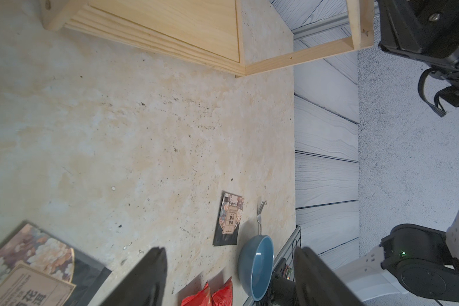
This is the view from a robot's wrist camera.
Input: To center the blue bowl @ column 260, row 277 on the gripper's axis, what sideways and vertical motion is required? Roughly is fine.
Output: right by 8 centimeters and down by 36 centimeters
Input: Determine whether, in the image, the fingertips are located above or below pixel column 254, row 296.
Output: above
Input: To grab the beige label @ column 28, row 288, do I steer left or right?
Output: left
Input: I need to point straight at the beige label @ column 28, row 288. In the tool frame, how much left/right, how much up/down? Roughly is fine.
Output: left by 15 centimeters and down by 8 centimeters
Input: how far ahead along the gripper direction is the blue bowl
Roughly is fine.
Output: approx. 20 centimeters
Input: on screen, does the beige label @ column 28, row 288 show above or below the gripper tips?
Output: below
